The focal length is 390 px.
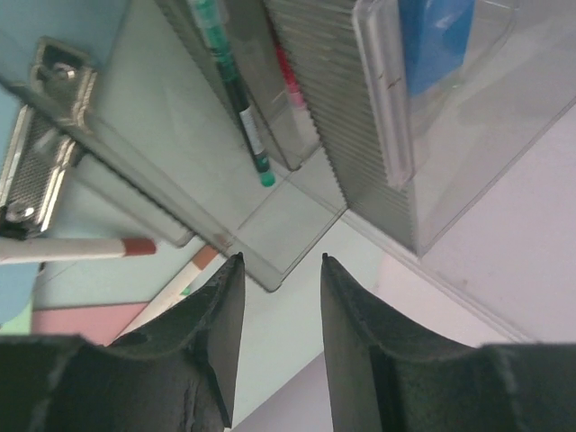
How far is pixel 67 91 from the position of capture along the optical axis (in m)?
0.183

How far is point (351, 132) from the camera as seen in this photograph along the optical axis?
139mm

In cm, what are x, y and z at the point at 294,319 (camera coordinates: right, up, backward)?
(0.9, -13.9, -52.3)

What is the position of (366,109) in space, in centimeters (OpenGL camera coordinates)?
(2.4, 3.2, -11.8)

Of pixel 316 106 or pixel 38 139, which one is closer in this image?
pixel 316 106

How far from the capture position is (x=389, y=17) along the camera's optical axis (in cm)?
8.4

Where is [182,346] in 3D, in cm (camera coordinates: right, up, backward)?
(-1.8, -2.2, -6.5)

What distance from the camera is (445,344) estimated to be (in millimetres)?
68

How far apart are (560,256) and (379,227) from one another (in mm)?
116

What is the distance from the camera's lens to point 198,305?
93mm

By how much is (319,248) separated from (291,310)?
0.096 meters

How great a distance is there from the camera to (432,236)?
203mm

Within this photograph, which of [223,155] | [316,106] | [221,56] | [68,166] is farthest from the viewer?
[223,155]

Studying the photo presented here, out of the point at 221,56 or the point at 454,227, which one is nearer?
the point at 221,56

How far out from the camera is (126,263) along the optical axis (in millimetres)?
280

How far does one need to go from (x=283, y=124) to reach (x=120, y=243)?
0.131 metres

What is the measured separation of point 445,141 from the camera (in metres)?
0.218

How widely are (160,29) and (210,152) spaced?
9.0 cm

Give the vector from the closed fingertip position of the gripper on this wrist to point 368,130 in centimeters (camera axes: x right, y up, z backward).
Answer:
(2.9, 4.5, 2.1)

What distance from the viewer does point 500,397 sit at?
0.031 metres

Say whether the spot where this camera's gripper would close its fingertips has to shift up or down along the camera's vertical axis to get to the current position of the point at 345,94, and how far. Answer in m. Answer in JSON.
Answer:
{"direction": "up", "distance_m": 0.054}

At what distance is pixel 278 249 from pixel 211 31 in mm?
126

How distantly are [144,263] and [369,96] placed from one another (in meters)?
0.235

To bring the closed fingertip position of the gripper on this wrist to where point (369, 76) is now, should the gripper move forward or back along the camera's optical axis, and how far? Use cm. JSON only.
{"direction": "back", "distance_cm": 5.5}

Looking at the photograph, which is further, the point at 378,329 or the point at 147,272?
the point at 147,272

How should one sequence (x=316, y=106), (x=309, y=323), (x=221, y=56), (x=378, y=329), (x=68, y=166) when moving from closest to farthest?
(x=378, y=329)
(x=316, y=106)
(x=221, y=56)
(x=68, y=166)
(x=309, y=323)

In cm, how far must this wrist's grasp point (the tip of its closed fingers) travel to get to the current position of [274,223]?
9.9
